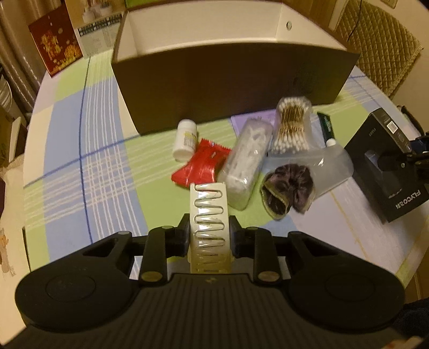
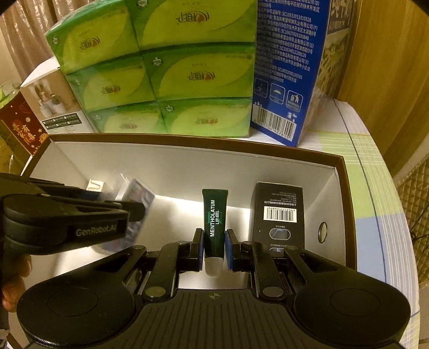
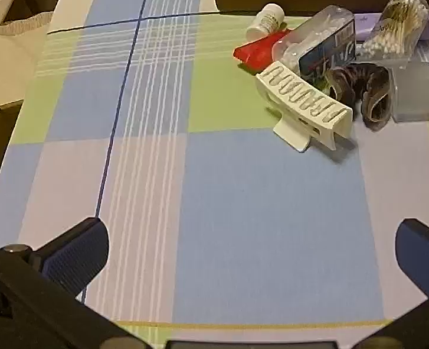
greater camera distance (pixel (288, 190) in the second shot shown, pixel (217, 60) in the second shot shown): pixel (217, 60) in the second shot shown
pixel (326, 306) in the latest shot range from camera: 29.2 cm
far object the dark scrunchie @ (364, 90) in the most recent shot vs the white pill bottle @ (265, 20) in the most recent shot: the white pill bottle
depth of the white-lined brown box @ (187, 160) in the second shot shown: 18.6 cm
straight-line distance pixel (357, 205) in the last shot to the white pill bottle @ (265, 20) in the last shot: 21.3 cm
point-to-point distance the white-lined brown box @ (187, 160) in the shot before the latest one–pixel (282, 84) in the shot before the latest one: 16.6 cm
